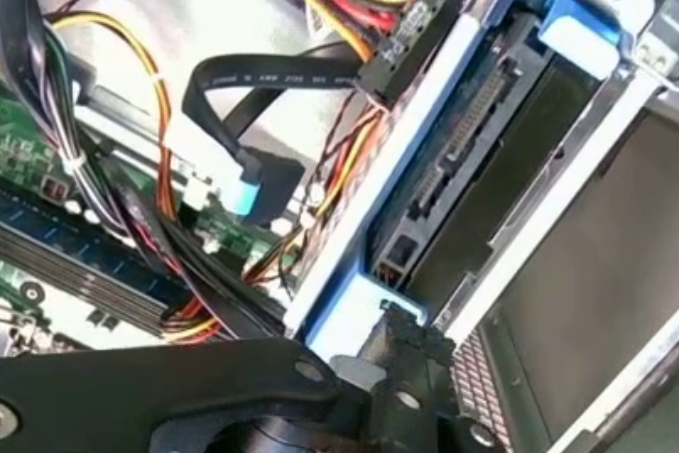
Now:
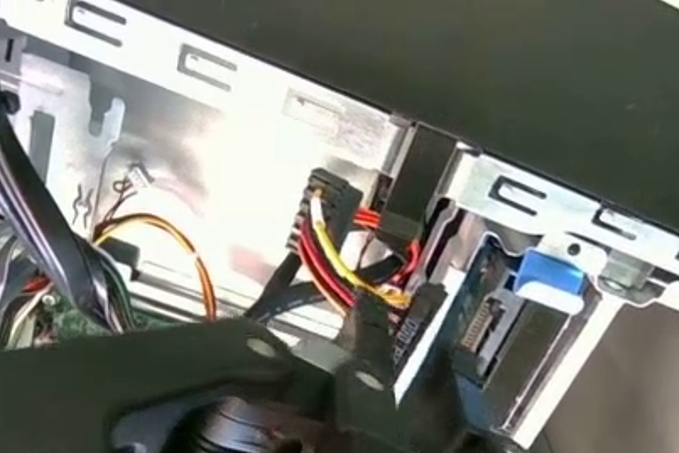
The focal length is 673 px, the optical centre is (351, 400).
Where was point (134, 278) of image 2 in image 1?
[82, 101]
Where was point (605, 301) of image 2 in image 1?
[638, 81]
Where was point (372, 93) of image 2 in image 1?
out of view
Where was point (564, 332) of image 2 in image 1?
[583, 120]
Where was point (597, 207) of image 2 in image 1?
out of view
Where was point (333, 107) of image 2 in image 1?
out of view
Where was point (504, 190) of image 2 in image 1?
out of view
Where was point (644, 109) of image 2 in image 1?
out of view
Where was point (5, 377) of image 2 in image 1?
on the gripper
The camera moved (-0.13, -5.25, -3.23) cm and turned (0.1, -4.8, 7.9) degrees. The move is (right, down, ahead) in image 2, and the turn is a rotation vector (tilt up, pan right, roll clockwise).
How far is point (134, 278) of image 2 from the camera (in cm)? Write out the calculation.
In image 1: (82, 101)
Lens distortion: small
With the camera's turn undone = (82, 101) rotated by (-0.1, 4.8, -7.9) degrees = (109, 146)
Shift in y = 146 - 278 = -132 px
Pixels from centre = 146 - 400 = -254 px
Depth = (focal length * move down - pixels from centre * move ahead) / shift = (673 * (-5.25) - (-254) * (-3.23)) / (-132) = (-3533.25 - 820.42) / (-132) = -4353.67 / (-132) = 33.0 cm
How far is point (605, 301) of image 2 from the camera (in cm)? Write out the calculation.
In image 1: (638, 81)
Lens distortion: small
With the camera's turn undone = (638, 81) rotated by (-0.1, 4.8, -7.9) degrees = (658, 29)
Shift in y = 29 - 301 = -272 px
Pixels from centre = 29 - 400 = -371 px
Depth = (focal length * move down - pixels from centre * move ahead) / shift = (673 * (-5.25) - (-371) * (-3.23)) / (-272) = (-3533.25 - 1198.33) / (-272) = -4731.58 / (-272) = 17.4 cm
